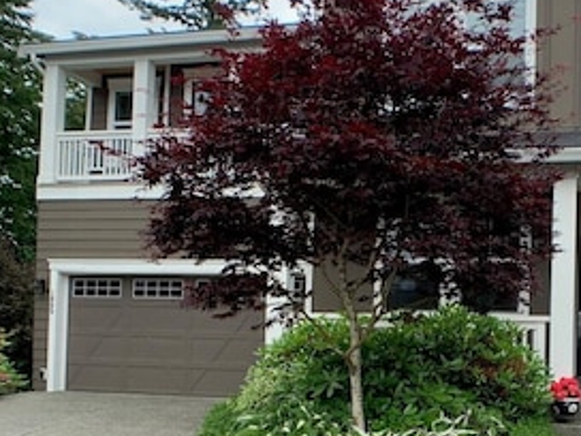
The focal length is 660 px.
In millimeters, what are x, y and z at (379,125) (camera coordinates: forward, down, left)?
(4901, -657, -669)

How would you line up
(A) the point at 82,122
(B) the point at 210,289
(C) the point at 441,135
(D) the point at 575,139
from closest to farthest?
(C) the point at 441,135
(B) the point at 210,289
(D) the point at 575,139
(A) the point at 82,122

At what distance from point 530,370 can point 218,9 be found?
4.19m

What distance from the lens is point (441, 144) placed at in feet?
15.7

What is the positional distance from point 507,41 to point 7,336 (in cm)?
1034

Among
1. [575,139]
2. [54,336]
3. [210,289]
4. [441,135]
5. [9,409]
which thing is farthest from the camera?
[54,336]

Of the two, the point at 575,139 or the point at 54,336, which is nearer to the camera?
the point at 575,139

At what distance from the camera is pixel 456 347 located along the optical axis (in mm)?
6077

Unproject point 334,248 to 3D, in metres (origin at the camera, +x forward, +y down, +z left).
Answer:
(5.28, 0.26, -0.37)

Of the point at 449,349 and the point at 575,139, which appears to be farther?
the point at 575,139

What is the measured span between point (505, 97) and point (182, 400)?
723 centimetres

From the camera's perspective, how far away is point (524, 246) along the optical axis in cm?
513

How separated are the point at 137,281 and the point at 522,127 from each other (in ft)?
24.7

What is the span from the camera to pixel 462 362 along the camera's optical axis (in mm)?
5852

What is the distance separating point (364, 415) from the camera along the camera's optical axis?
551 cm

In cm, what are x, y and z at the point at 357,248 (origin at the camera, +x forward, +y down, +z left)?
(529, 26, -56)

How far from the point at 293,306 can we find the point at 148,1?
21872 mm

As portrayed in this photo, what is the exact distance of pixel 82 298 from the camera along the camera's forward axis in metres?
11.7

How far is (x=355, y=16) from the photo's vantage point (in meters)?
4.96

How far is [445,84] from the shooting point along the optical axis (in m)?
4.80

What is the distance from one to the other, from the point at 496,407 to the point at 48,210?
28.6 ft

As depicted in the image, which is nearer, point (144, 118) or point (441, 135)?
point (441, 135)

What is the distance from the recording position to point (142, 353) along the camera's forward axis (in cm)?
1111
